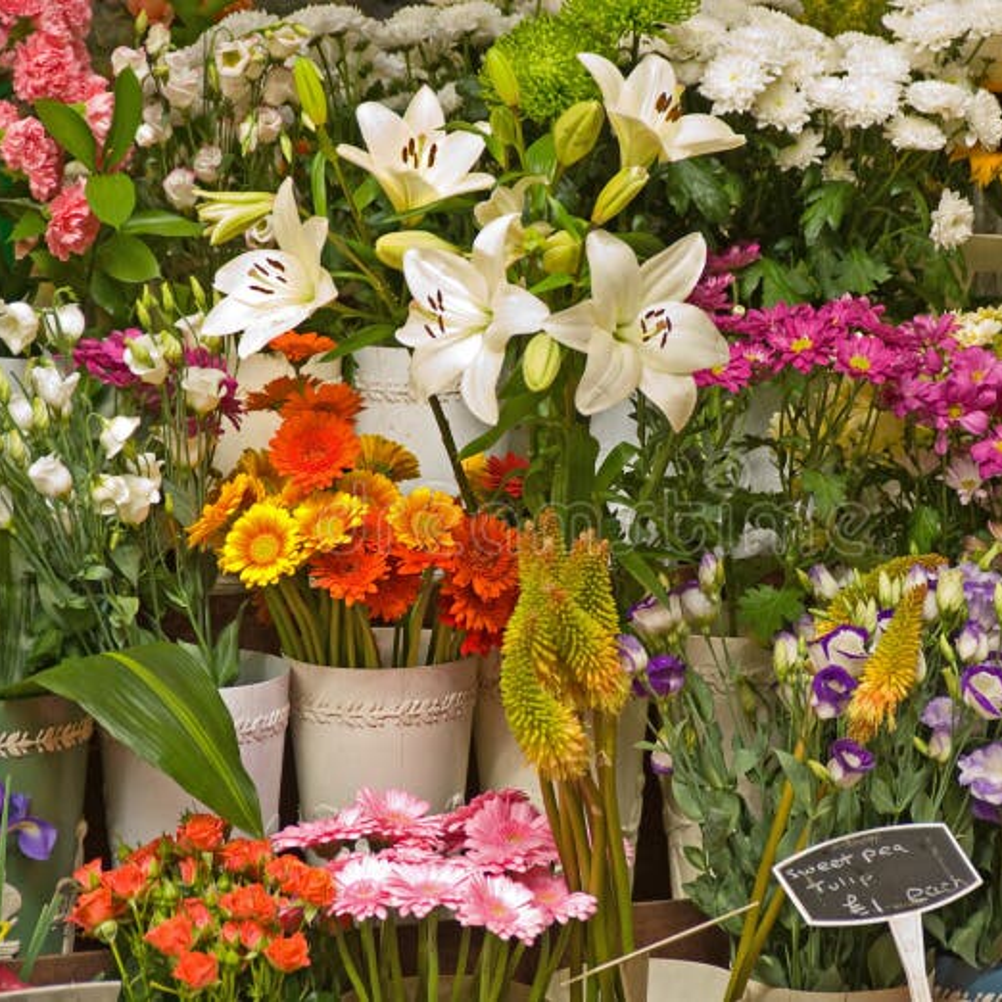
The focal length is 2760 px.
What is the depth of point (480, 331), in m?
1.889
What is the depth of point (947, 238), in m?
2.261
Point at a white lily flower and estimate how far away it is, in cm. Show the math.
Location: (465, 317)
Edge pixels: (469, 409), (484, 227)
Size in pixels = √((484 - 469)² + (409 - 227)²) = 183 px
Actual size ≈ 12.5 cm
Distance from the camera = focal length × actual size / size in pixels = 2760 × 12.5 / 183 = 188.5 cm
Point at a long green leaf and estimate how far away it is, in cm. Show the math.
Location: (166, 720)
Edge pixels: (87, 657), (262, 826)
Size in pixels = √((262 - 87)² + (826 - 657)²) = 243 px
Actual size ≈ 16.7 cm
Distance from the camera = focal length × actual size / size in pixels = 2760 × 16.7 / 243 = 189.7 cm
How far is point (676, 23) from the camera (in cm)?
215.4
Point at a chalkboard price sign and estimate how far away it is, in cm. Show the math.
Location: (878, 876)
Edge pixels: (784, 887), (968, 862)
Size in pixels = √((968 - 784)² + (887 - 862)²) = 186 px
Actual size ≈ 12.0 cm
Distance from the camera = focal length × actual size / size in pixels = 2760 × 12.0 / 186 = 178.1 cm
